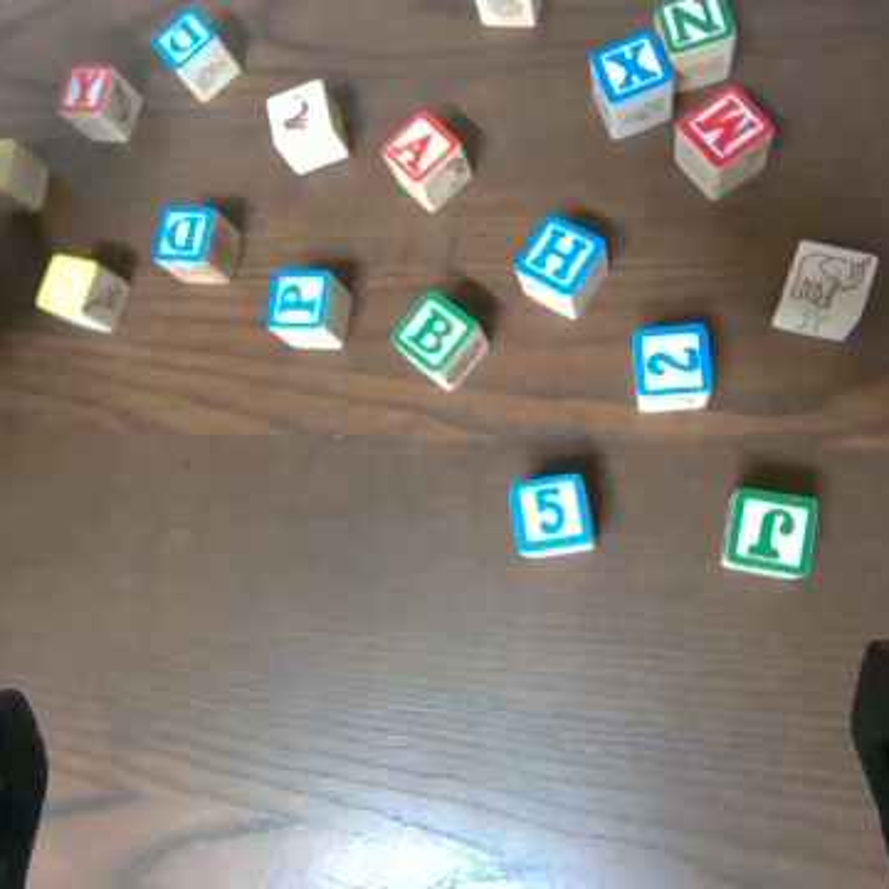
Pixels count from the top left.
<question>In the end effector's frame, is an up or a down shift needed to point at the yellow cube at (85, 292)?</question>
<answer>The gripper should go down.</answer>
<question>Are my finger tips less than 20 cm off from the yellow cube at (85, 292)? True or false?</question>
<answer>False.</answer>
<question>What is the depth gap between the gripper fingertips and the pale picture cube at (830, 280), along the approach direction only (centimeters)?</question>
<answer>24.8 cm ahead.</answer>
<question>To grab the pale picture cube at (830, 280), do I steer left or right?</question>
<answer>Going by the photo, right.</answer>
